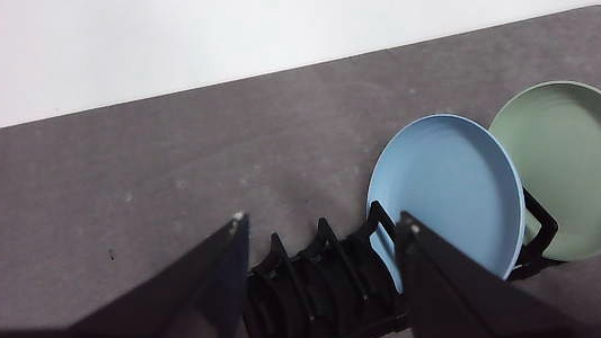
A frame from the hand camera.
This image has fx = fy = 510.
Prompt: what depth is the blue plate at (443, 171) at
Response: 55.1 cm

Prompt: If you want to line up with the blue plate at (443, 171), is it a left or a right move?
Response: right

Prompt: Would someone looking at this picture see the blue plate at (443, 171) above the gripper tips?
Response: yes

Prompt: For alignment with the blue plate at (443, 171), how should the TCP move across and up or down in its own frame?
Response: 12.9 cm right, 16.7 cm down

